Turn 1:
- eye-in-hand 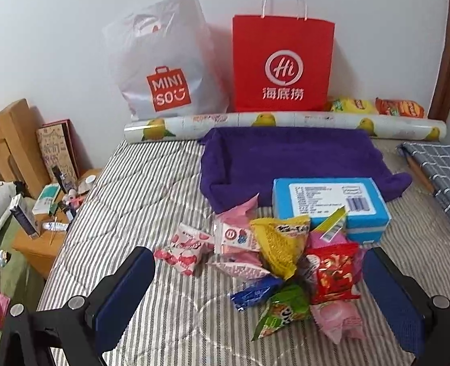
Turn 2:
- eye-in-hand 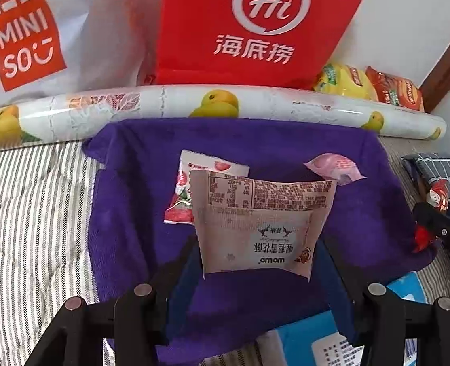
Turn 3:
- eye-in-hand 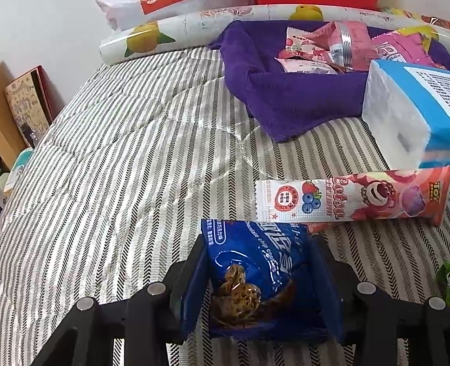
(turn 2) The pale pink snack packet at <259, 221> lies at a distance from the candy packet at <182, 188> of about one hundred thirty-two millimetres.
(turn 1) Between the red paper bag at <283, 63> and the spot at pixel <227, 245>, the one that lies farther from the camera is the red paper bag at <283, 63>.
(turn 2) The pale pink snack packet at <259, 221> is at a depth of one hundred seven millimetres.
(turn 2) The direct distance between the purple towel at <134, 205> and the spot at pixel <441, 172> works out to four hundred eighty-two millimetres.
